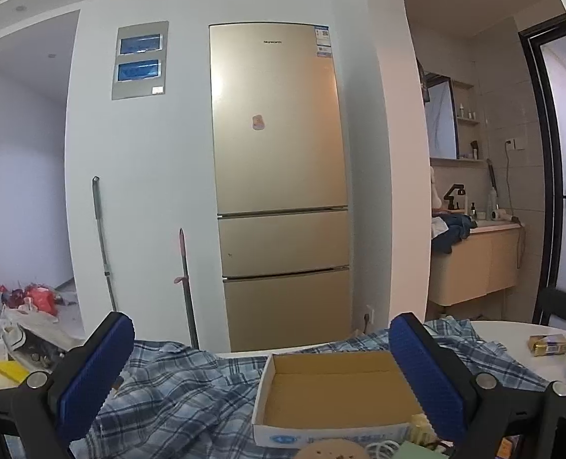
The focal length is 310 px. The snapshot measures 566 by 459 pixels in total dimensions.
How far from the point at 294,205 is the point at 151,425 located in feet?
3.198

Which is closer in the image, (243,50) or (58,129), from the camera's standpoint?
(243,50)

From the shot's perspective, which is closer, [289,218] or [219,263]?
[289,218]

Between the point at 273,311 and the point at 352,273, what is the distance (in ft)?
2.567

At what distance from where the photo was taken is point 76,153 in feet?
4.785

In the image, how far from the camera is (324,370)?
476mm

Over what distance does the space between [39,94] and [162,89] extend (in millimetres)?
2391

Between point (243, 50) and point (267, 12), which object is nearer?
point (243, 50)

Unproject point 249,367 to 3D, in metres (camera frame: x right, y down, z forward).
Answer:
(-0.056, 0.243, 0.501)

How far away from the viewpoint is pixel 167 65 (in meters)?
1.504

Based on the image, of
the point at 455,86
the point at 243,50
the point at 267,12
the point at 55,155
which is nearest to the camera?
the point at 243,50

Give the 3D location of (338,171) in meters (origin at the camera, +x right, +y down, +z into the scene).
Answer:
(0.225, -0.232, 1.222)

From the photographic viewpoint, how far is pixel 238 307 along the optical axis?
120.5 cm

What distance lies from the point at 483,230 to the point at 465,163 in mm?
668

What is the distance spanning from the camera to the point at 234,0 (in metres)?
1.530

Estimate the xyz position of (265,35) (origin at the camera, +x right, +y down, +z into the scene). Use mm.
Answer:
(-59, -809, 1104)

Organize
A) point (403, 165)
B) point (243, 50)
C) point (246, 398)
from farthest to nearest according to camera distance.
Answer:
point (403, 165) → point (243, 50) → point (246, 398)

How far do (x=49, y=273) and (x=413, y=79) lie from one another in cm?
380.6

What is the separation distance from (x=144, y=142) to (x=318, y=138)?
97.5cm

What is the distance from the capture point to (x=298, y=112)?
116.6cm

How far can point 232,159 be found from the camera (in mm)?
1141

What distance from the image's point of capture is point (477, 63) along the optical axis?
184.6cm

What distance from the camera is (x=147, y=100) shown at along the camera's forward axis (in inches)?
59.39
